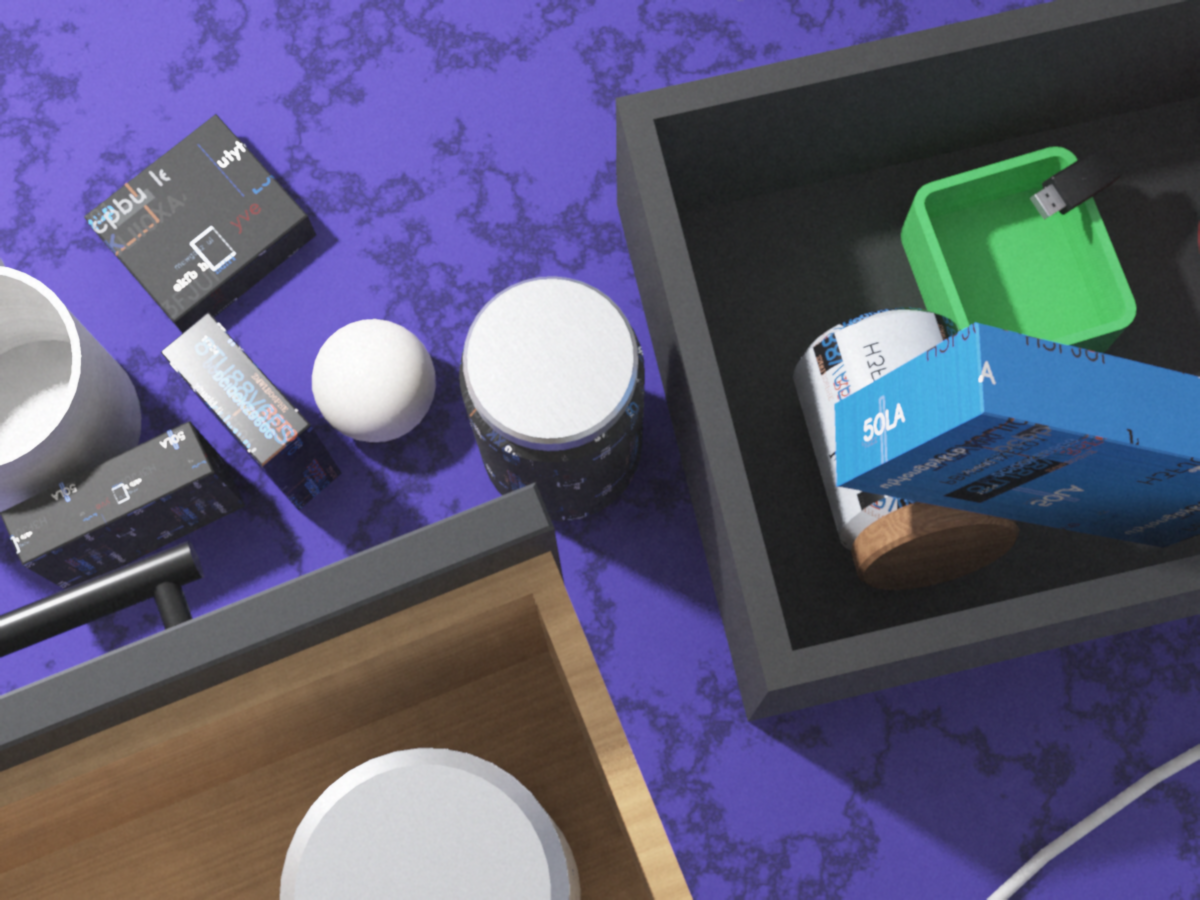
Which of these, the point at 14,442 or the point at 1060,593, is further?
the point at 14,442

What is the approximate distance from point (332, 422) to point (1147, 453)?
0.360 metres

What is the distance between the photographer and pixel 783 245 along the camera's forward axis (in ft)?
2.879

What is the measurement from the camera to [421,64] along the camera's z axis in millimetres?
907

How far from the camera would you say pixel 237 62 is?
0.908 m

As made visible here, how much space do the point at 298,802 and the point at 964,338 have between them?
0.968 feet

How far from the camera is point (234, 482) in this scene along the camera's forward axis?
853 millimetres

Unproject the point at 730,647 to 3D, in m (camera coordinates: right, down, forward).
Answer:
(0.060, 0.090, 0.825)

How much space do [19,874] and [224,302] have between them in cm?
39.3

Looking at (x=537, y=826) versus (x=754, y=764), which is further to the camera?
(x=754, y=764)

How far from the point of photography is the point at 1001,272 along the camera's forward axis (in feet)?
2.853

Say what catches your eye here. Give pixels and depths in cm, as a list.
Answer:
- tray (1017, 256): 87.2 cm
- ball (373, 380): 80.8 cm

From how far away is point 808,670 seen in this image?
0.710 metres

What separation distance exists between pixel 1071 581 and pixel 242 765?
1.487 feet

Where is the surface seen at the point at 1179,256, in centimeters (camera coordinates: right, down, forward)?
(28.1, -9.4, 87.4)

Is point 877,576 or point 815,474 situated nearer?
point 877,576

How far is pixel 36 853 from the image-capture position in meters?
0.519

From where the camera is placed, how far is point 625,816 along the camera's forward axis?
0.429 m
